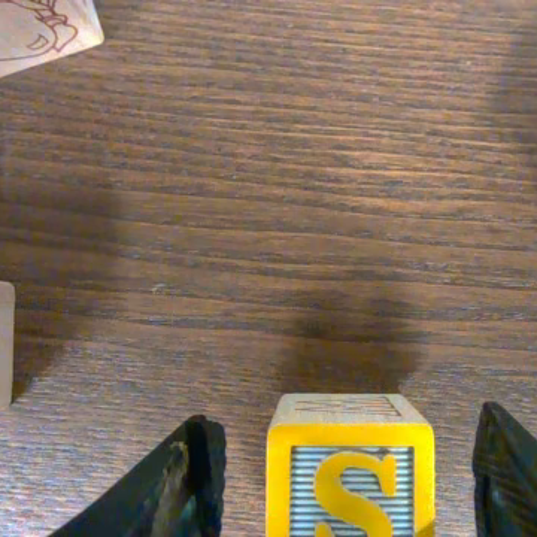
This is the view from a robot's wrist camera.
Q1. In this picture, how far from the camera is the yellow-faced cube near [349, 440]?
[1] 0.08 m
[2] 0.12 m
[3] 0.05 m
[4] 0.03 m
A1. 1

